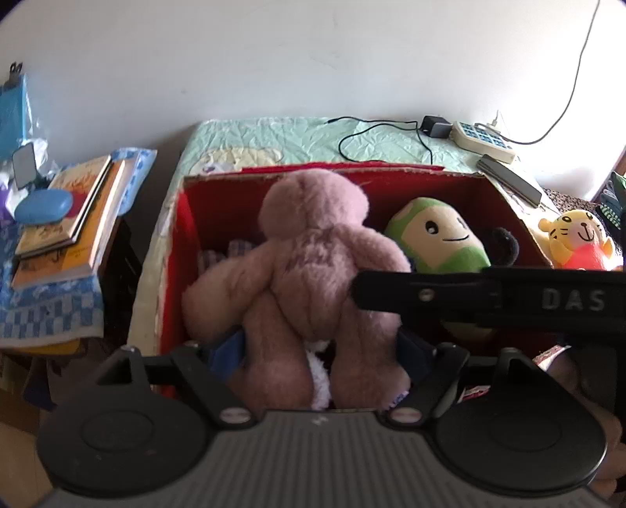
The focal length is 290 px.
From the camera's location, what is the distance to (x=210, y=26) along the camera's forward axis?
36.8 centimetres

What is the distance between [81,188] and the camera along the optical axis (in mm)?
336

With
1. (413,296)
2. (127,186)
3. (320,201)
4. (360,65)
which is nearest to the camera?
(413,296)

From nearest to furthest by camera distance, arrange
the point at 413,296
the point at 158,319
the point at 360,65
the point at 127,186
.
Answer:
the point at 413,296 → the point at 158,319 → the point at 127,186 → the point at 360,65

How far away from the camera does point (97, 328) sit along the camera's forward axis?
0.255 meters

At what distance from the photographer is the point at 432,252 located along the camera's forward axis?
7.98 inches

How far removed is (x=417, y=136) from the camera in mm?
562

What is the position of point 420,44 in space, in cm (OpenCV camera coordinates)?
(20.1, -44.4, 45.3)

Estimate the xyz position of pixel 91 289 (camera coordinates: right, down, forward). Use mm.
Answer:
(-282, 36, 272)

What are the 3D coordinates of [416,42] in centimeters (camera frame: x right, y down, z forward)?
(19.2, -44.6, 45.0)

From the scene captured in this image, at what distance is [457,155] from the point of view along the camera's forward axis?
541 millimetres

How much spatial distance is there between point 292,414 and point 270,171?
192 mm

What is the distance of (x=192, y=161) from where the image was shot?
0.426m

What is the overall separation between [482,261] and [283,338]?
0.152 meters

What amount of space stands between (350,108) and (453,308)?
0.577 metres

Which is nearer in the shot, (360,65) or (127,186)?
(127,186)

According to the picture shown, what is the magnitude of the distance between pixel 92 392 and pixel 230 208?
19.3cm

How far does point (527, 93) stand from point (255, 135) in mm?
710

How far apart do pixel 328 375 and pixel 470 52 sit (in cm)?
69.5

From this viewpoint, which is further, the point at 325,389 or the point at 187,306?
the point at 187,306

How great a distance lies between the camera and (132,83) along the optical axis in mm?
405

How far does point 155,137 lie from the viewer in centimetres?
51.5

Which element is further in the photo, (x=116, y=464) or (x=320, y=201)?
(x=320, y=201)
